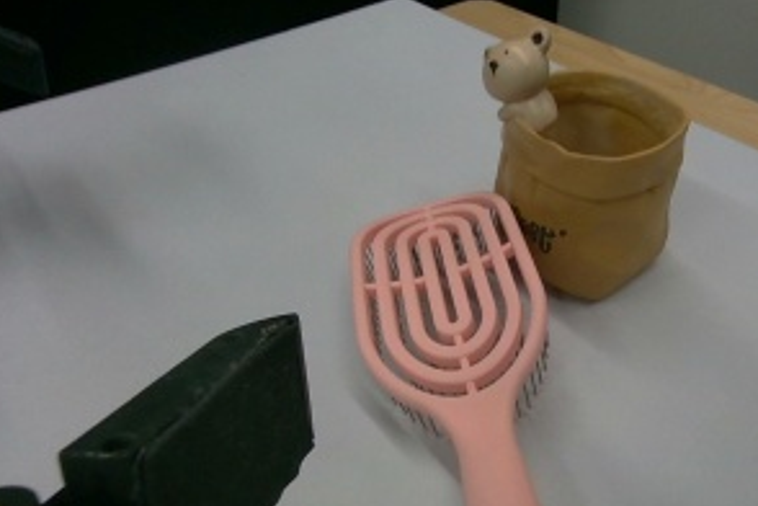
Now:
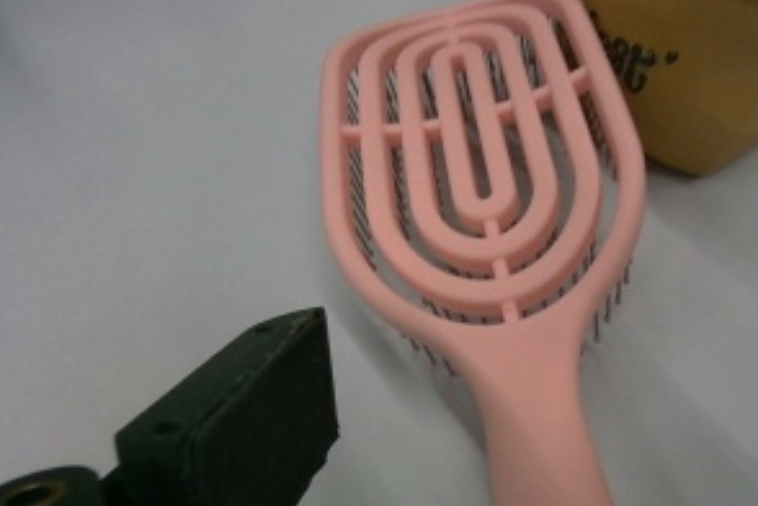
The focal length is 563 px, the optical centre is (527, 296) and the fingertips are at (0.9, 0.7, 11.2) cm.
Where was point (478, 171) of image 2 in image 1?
[449, 307]
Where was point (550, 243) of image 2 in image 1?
[494, 345]
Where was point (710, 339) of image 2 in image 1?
[605, 404]
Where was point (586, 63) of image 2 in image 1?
[510, 239]
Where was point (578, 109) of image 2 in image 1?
[507, 267]
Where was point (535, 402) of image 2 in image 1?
[487, 439]
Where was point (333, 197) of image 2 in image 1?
[362, 327]
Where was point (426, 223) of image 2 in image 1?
[418, 339]
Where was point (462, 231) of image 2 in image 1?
[440, 342]
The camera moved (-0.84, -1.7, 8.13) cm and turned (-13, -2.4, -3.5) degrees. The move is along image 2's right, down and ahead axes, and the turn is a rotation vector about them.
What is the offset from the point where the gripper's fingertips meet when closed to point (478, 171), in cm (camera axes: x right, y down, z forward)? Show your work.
Match in image 1: (449, 307)
Lens distortion: small
With the camera's turn undone = (449, 307) rotated by (13, 2.4, 3.5) degrees = (475, 174)
Shift in x = 475 - 478 = -3 px, too small to triangulate
Depth by eye ≈ 13.1 cm
Right of the camera = (x - centre x) × depth / focal length = (478 - 527) × 13.1 / 563 = -1.1 cm
Down from the camera = (y - centre y) × depth / focal length = (171 - 296) × 13.1 / 563 = -2.9 cm
From the fingertips = (right, down, depth) - fingertips = (-1.1, -2.9, 13.1) - (0.9, 0.7, 11.2) = (-2.0, -3.6, 1.9) cm
Between the fingers? no
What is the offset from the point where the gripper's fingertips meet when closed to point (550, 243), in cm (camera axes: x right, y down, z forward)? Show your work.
Match in image 1: (494, 345)
Lens distortion: small
With the camera's turn undone = (494, 345) rotated by (13, 2.4, 3.5) degrees = (519, 215)
Shift in x = 519 - 550 = -31 px
Pixels from centre = 519 - 527 = -8 px
Depth = (focal length × move right - pixels from centre × move ahead) / shift = (563 × (-0.84) - (-8) × 8.13) / (-31) = (-472.92 - (-65.04)) / (-31) = -407.88 / (-31) = 13.2 cm
Right of the camera = (x - centre x) × depth / focal length = (550 - 527) × 13.2 / 563 = 0.5 cm
Down from the camera = (y - centre y) × depth / focal length = (243 - 296) × 13.2 / 563 = -1.2 cm
From the fingertips = (right, down, depth) - fingertips = (0.5, -1.2, 13.2) - (0.9, 0.7, 11.2) = (-0.4, -1.9, 2.0) cm
Between the fingers? no
